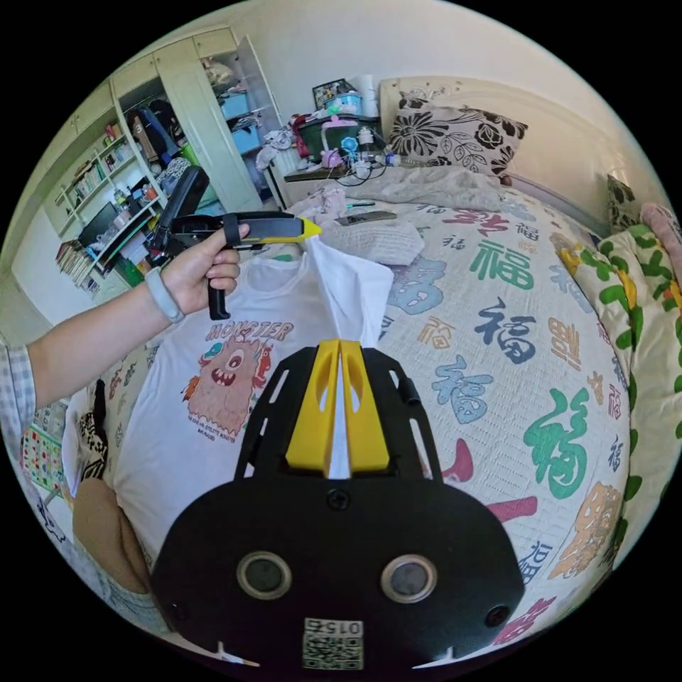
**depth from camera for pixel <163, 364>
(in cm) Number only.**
35.0

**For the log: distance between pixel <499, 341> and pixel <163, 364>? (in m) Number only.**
0.650

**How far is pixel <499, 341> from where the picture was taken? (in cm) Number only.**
23.0

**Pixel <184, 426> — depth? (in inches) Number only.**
10.0

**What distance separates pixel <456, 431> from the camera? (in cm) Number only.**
18.8

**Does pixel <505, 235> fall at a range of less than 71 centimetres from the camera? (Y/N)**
Y

